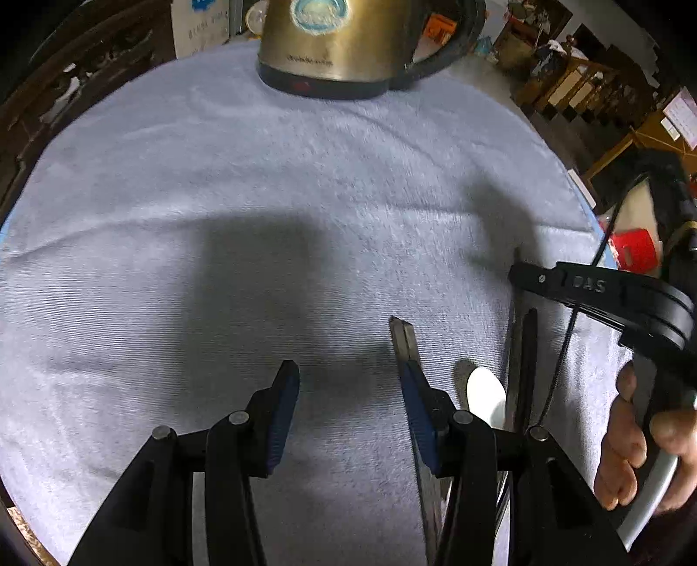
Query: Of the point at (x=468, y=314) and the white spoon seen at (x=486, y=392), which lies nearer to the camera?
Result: The white spoon seen at (x=486, y=392).
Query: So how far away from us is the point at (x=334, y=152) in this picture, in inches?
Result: 8.2 inches.
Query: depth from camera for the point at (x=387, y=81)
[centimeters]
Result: 23.3 centimeters.
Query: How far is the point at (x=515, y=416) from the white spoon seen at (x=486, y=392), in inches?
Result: 1.7 inches.
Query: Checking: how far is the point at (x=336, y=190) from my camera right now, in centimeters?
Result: 19.5 centimeters.
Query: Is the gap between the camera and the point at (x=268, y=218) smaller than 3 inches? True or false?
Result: False.
